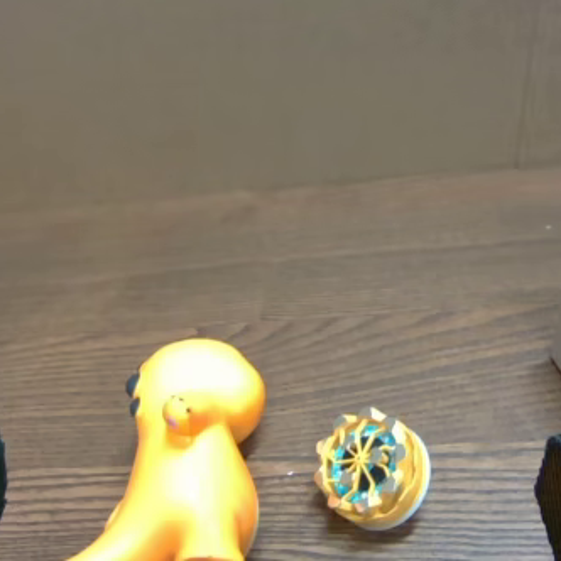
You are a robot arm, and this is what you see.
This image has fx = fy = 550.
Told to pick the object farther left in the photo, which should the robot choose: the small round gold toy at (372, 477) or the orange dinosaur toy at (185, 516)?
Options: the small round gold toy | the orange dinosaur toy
the orange dinosaur toy
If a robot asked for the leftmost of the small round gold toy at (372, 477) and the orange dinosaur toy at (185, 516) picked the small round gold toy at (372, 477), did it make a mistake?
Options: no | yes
yes
